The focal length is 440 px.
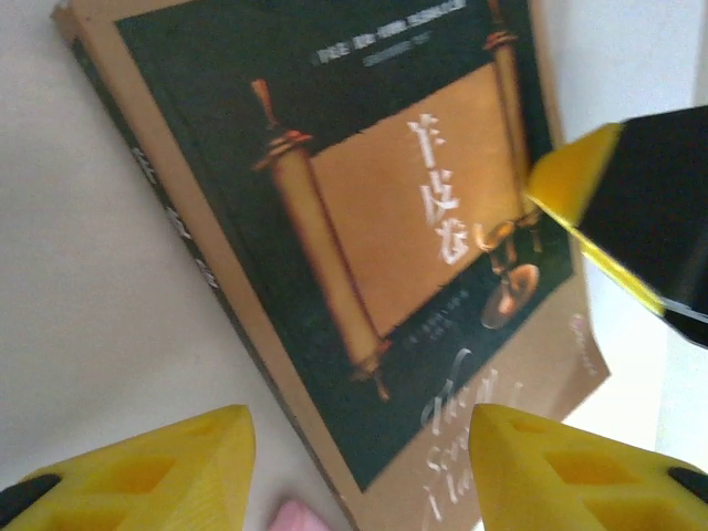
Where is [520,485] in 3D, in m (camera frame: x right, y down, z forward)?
(0.025, 0.034, 0.066)

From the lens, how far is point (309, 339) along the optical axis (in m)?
0.114

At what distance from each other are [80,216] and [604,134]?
14.3 cm

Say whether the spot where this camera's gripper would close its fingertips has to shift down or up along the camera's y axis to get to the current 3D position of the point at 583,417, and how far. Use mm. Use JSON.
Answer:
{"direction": "down", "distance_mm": 66}

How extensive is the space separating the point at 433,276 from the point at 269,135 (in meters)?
0.069

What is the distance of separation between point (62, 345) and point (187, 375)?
0.029 meters

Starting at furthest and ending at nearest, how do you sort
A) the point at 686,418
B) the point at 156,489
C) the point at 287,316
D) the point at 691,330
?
1. the point at 686,418
2. the point at 691,330
3. the point at 287,316
4. the point at 156,489

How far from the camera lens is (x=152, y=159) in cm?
8.5

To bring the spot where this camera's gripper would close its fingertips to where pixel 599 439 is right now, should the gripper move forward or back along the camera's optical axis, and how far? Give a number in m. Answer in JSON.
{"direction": "back", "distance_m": 0.021}

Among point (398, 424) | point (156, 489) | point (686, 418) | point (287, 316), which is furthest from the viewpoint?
point (686, 418)

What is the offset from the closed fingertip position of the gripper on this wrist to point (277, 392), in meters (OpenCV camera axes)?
(-0.022, 0.000, 0.022)

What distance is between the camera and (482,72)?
0.457ft

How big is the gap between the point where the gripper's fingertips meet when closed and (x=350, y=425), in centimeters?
3.7

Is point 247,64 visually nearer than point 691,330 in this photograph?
Yes

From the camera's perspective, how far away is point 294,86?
0.328ft

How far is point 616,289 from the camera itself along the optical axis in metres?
0.285

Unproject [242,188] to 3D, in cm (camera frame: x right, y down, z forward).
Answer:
(-2.5, -1.7, 9.7)

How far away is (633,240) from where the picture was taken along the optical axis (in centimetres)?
12.2

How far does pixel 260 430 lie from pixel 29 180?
0.279 feet

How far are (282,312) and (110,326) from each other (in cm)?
3.9

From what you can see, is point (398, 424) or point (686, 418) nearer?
point (398, 424)

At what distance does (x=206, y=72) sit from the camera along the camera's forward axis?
0.288 feet

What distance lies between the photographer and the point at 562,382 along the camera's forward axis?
0.678ft

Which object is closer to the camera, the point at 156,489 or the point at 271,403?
the point at 156,489

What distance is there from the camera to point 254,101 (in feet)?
0.311

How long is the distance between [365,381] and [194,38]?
0.097 m

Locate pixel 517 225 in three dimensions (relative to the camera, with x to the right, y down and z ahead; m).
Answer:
(0.061, -0.014, 0.165)
